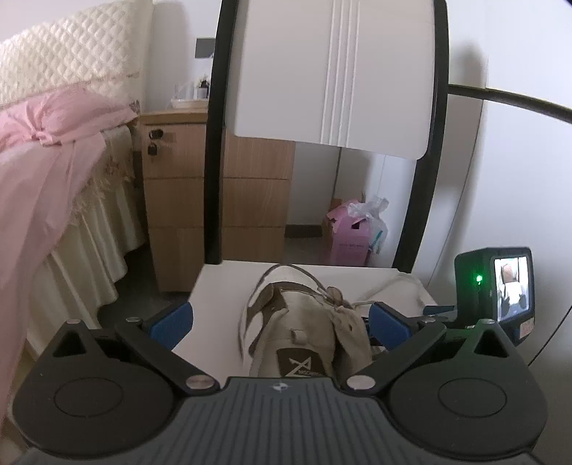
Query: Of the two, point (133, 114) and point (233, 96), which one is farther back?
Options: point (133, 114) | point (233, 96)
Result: point (133, 114)
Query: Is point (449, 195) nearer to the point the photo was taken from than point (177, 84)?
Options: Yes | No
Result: Yes
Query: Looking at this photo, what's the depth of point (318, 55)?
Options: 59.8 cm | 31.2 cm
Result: 31.2 cm
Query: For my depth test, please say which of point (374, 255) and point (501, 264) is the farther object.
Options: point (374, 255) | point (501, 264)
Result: point (374, 255)
